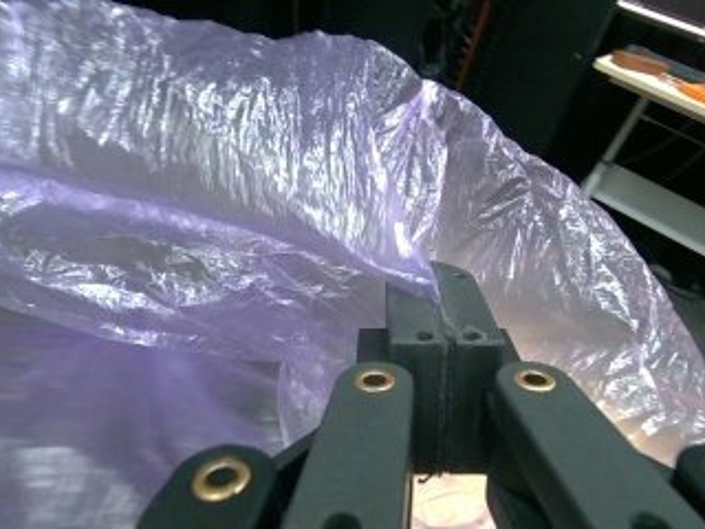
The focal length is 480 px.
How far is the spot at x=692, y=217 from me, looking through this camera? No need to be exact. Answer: about 1.58 m
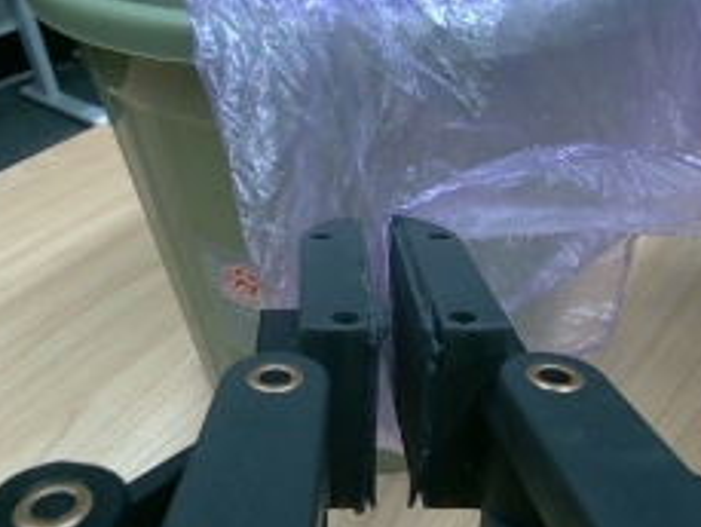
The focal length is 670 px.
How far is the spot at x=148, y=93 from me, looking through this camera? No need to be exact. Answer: about 0.17 m
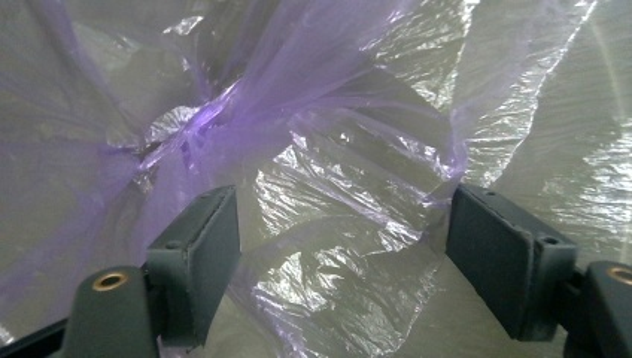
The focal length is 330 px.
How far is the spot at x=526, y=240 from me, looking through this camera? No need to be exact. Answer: about 0.07 m
